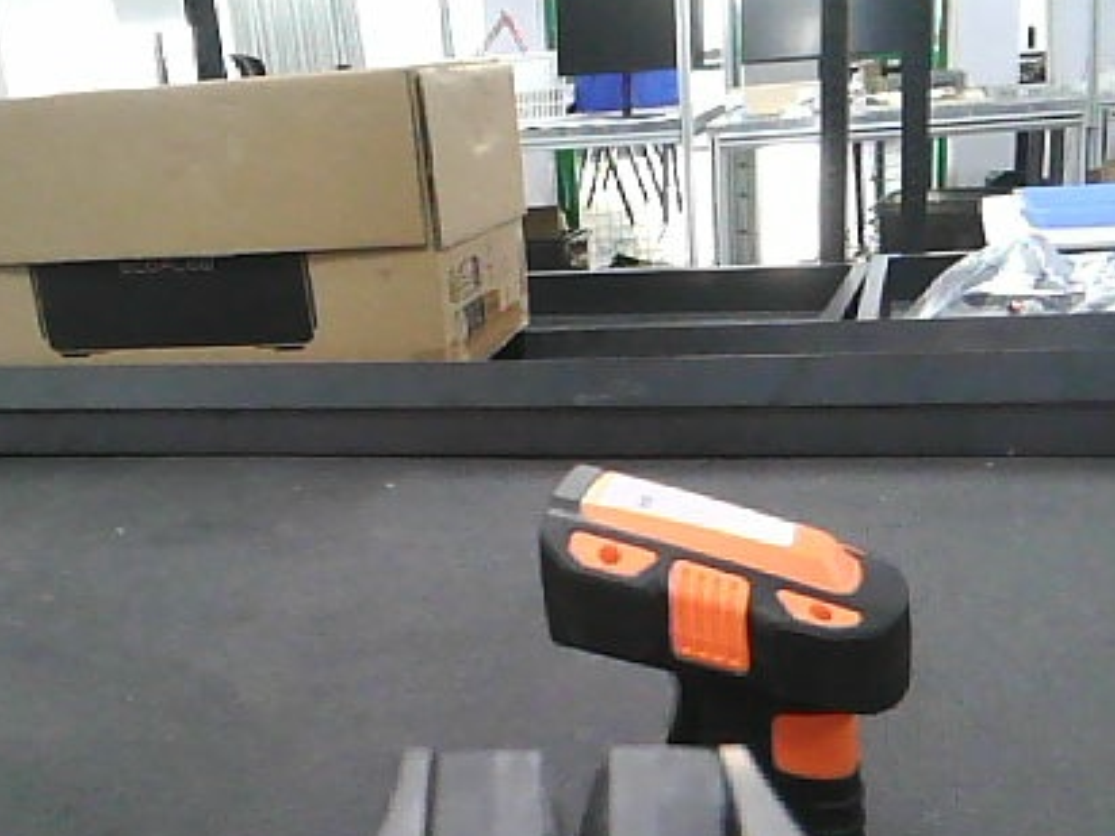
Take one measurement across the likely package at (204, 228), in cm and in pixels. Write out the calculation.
Physical span ≈ 22.0 cm
Edges: (194, 89), (214, 361)
Span in the image = √((214 − 194)² + (361 − 89)²) = 273 px
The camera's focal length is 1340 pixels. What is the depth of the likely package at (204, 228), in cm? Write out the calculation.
Distance = focal length × physical span ÷ span in the image = 1340 × 22.0 ÷ 273 = 108.0 cm
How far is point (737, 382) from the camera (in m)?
0.984
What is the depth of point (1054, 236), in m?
1.946
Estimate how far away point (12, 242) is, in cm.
113.1
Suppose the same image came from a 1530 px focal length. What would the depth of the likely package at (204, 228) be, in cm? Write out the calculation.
Distance = focal length × physical span ÷ span in the image = 1530 × 22.0 ÷ 273 = 123.3 cm
